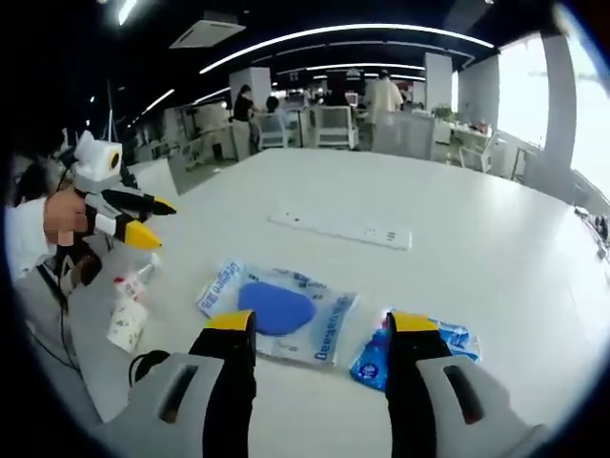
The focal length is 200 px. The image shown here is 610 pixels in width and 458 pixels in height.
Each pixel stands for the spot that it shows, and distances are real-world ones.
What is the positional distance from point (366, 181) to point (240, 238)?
38.8cm

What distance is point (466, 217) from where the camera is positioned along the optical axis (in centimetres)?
39.5

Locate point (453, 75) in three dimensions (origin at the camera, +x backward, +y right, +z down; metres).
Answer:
(-3.375, 3.704, -3.980)

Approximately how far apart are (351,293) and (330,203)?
273 mm

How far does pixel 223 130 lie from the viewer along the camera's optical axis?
3558 mm

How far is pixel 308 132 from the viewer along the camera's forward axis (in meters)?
3.361

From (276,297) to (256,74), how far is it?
5.993 metres

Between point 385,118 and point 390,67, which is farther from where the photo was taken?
point 390,67

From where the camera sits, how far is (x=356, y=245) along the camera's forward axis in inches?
13.85

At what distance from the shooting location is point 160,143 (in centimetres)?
346.4

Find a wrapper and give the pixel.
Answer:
(127, 322)

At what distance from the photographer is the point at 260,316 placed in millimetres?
232

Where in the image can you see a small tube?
(133, 281)

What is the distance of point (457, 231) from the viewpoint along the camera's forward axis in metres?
0.355

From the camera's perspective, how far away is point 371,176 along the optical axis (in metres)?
0.613

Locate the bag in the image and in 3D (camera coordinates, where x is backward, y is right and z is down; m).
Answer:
[278, 312], at (-0.237, -0.048, 0.115)

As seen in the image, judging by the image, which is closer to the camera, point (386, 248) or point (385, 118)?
point (386, 248)

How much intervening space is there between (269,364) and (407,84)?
6183mm

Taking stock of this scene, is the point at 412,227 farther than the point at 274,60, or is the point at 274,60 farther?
the point at 274,60

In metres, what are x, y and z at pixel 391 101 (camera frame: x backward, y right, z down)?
(-2.057, 0.930, -1.506)
